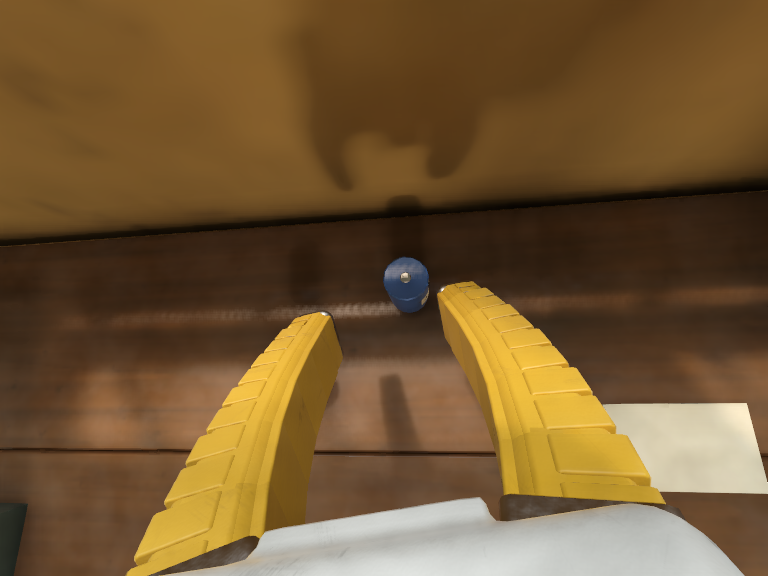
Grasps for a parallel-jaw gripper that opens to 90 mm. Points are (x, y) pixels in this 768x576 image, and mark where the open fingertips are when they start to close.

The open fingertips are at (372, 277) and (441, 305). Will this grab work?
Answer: Yes

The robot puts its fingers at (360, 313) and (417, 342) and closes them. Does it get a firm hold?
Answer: No

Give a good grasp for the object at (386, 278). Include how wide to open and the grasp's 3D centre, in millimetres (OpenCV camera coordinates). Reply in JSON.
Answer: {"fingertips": [[374, 295], [441, 279]], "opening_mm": 55, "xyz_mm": [19, 0, 260]}

